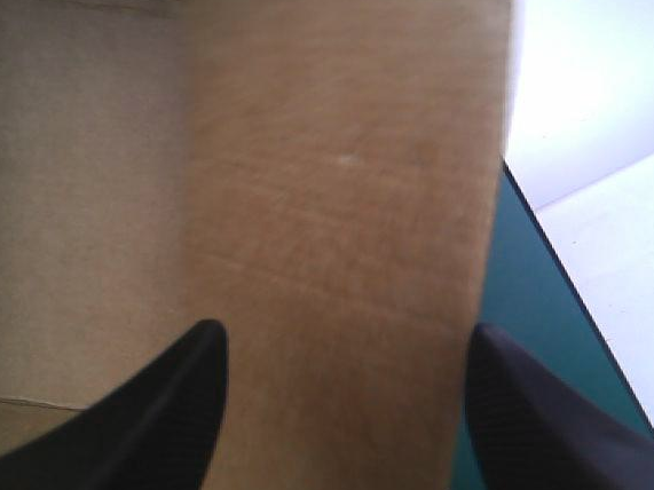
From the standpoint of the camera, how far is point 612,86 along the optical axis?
0.798 feet

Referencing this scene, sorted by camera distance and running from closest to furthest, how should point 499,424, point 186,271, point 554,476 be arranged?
point 554,476
point 499,424
point 186,271

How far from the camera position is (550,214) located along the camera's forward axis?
0.248 m

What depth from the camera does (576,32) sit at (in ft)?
0.798

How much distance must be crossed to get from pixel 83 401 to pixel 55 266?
6.1 centimetres

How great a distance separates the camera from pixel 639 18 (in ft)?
0.790

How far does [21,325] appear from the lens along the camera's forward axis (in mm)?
261

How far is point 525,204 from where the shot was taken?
0.249 meters

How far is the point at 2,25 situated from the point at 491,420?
0.261 metres

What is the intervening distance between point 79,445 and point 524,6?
240mm

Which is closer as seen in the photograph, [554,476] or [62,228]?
[554,476]

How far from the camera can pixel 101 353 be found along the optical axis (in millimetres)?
259

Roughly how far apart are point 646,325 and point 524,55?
0.130 m

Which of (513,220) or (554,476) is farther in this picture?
(513,220)

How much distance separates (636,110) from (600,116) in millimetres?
15

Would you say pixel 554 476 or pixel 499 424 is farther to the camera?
pixel 499 424

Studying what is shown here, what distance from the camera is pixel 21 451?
7.4cm

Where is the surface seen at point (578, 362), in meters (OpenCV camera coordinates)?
(0.110, 0.051, 0.249)

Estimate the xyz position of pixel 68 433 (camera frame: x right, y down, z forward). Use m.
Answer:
(-0.035, 0.025, 0.079)

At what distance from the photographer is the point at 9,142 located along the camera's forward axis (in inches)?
10.04

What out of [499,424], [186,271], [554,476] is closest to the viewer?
[554,476]

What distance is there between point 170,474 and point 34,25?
232mm

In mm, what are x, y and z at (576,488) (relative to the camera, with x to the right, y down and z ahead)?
(31, 30, 72)
